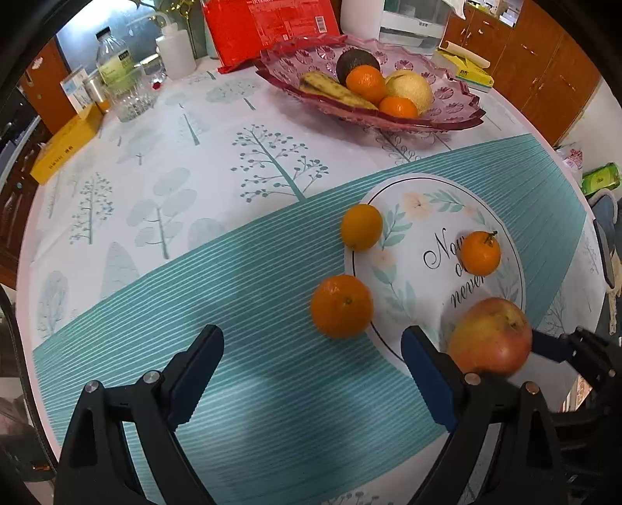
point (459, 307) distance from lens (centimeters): 17
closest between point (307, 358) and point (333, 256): point (307, 358)
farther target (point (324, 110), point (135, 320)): point (324, 110)
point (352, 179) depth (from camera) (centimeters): 21
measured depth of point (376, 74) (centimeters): 18
